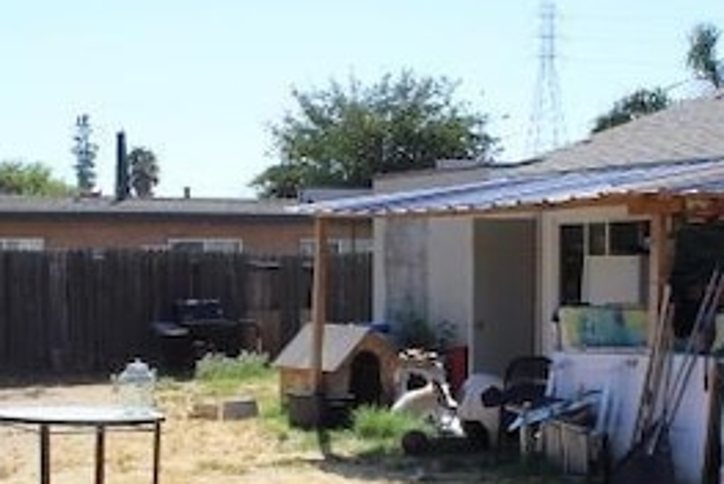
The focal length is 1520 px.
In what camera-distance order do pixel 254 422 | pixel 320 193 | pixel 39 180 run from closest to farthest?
pixel 254 422 → pixel 320 193 → pixel 39 180

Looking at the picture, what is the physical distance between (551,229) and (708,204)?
5.06 meters

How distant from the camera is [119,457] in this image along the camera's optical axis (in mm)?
12932

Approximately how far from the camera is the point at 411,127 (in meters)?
43.4

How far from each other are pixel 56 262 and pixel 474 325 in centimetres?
776

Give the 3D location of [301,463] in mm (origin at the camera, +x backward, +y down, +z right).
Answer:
(-12544, 1846, -505)

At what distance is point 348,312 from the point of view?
24049mm

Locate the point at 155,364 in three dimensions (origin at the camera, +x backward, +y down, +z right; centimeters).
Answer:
(-2260, 183, -310)

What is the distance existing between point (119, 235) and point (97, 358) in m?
8.05

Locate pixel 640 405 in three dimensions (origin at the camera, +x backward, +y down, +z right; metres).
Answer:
(-11.04, 1.19, 2.02)

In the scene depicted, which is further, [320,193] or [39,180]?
[39,180]

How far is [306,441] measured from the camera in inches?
548

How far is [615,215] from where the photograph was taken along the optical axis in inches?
610

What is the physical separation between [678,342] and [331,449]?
3.45 meters

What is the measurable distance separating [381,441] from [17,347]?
10249 mm

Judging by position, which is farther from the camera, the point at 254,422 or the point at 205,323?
the point at 205,323

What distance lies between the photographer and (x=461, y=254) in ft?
59.3

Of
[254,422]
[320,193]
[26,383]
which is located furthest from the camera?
[320,193]

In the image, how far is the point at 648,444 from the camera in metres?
10.8

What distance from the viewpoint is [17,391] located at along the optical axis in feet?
64.8

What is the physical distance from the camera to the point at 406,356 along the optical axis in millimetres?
15411

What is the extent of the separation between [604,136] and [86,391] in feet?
24.1

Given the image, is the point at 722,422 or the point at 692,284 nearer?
the point at 722,422
